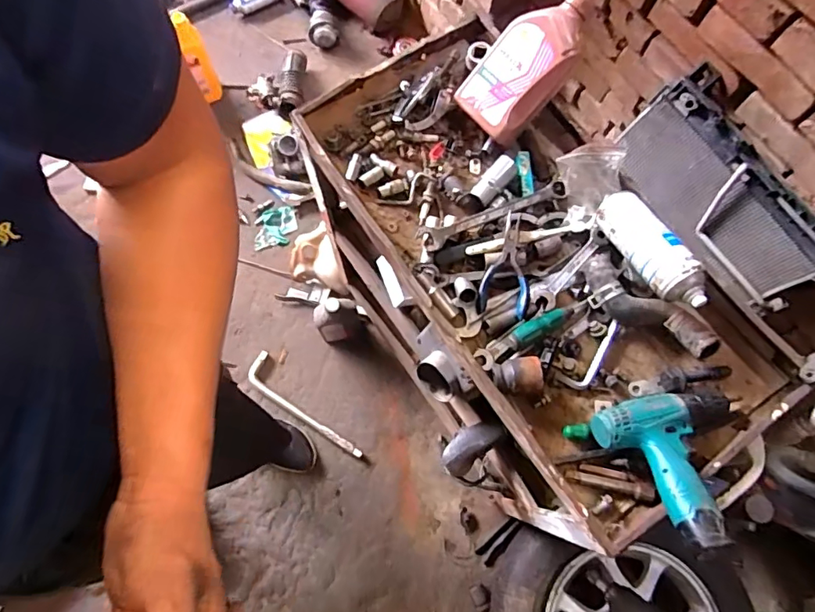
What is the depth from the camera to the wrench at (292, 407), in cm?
138.6
